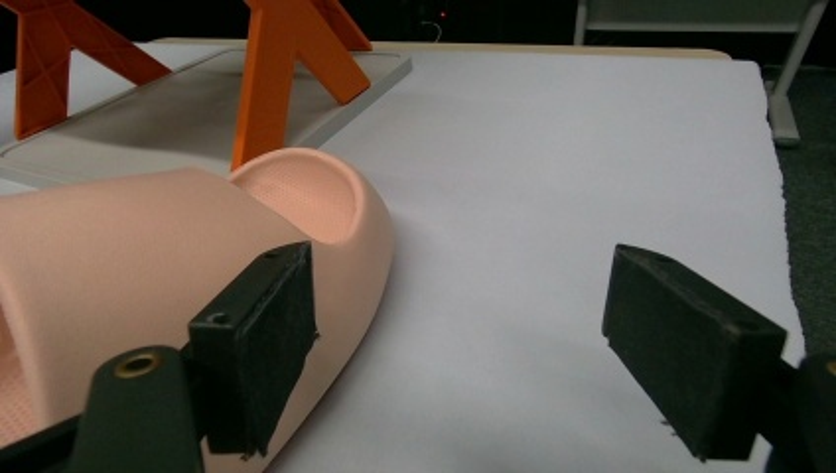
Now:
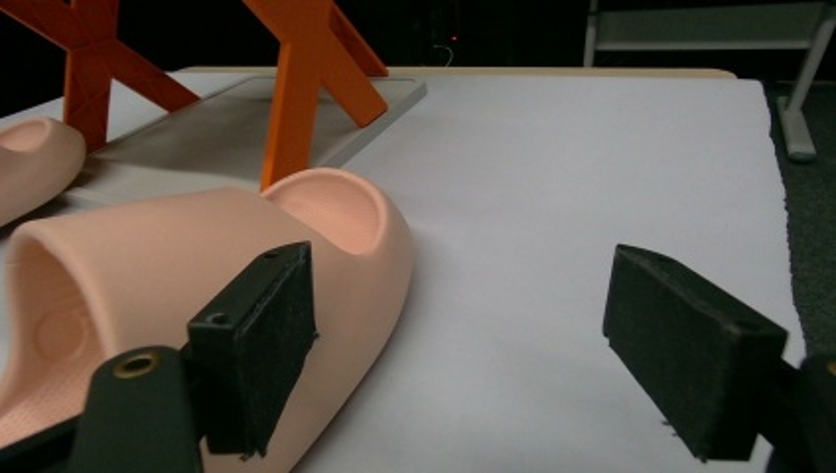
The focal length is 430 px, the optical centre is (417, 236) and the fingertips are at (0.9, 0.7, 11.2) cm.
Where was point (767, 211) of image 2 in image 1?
[764, 199]
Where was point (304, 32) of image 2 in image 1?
[279, 1]
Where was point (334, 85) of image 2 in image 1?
[312, 59]
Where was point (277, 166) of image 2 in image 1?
[248, 144]
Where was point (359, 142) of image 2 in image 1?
[340, 121]
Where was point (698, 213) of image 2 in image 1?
[694, 201]
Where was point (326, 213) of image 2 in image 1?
[299, 197]
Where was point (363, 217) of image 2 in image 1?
[339, 202]
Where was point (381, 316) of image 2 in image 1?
[358, 309]
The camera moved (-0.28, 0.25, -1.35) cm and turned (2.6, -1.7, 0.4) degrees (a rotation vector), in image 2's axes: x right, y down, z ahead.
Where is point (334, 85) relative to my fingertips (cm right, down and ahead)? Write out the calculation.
Match in image 1: (312, 59)
Lens distortion: small
With the camera's turn undone = (312, 59) rotated by (-2.6, 1.7, -0.4) degrees = (326, 83)
Shift in x = 326 - 334 = -8 px, too small to triangulate
Depth by eye ≈ 28.7 cm
Right of the camera = (x - centre x) * depth / focal length = (334 - 417) * 28.7 / 430 = -5.5 cm
Down from the camera = (y - centre y) * depth / focal length = (85 - 236) * 28.7 / 430 = -10.1 cm
From the fingertips = (right, down, depth) - fingertips = (-5.5, -10.1, 28.7) - (0.9, 0.7, 11.2) = (-6.4, -10.8, 17.5) cm
Between the fingers? no
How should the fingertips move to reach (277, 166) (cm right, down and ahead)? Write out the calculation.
Match in image 1: (248, 144)
Lens distortion: small, but the parallax is too slight for a reliable depth
Depth by eye ≈ 25.5 cm
Right of the camera = (x - centre x) * depth / focal length = (277 - 417) * 25.5 / 430 = -8.3 cm
Down from the camera = (y - centre y) * depth / focal length = (166 - 236) * 25.5 / 430 = -4.2 cm
From the fingertips = (right, down, depth) - fingertips = (-8.3, -4.2, 25.5) - (0.9, 0.7, 11.2) = (-9.2, -4.9, 14.3) cm
Between the fingers? no
